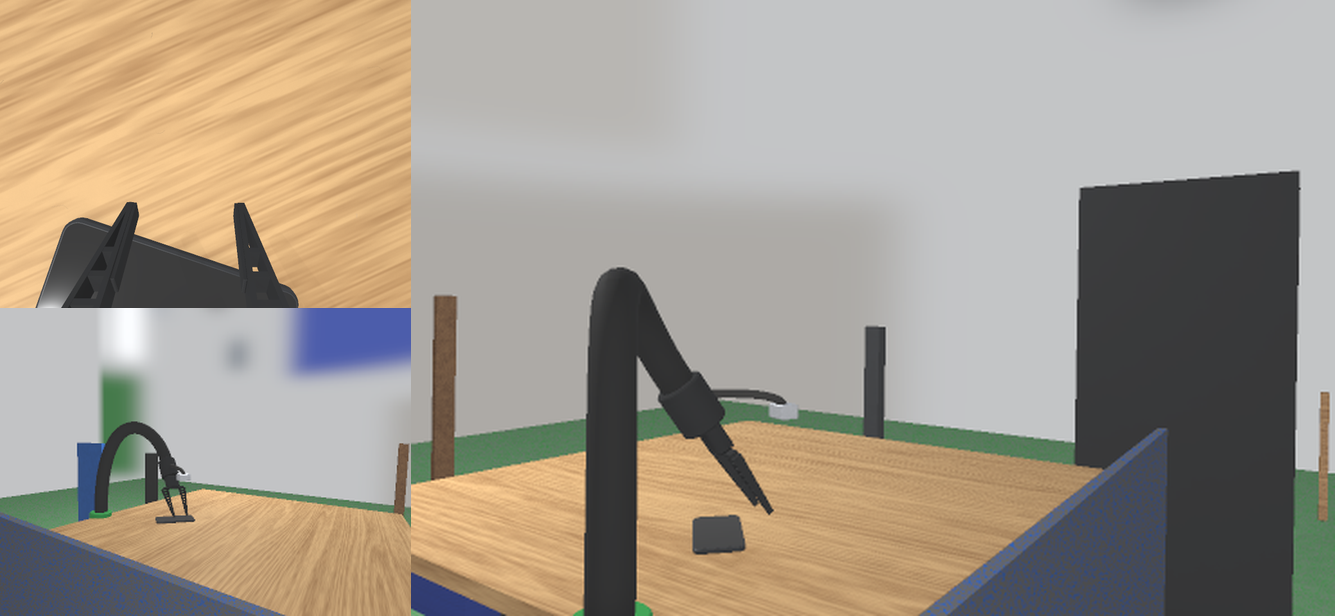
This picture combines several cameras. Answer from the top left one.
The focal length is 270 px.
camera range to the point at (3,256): 17.7 cm.
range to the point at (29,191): 17.7 cm.
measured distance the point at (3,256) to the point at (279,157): 19.3 cm.
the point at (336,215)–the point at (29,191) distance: 20.5 cm.
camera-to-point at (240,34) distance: 18.0 cm.
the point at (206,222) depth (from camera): 18.0 cm.
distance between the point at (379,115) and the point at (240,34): 10.9 cm.
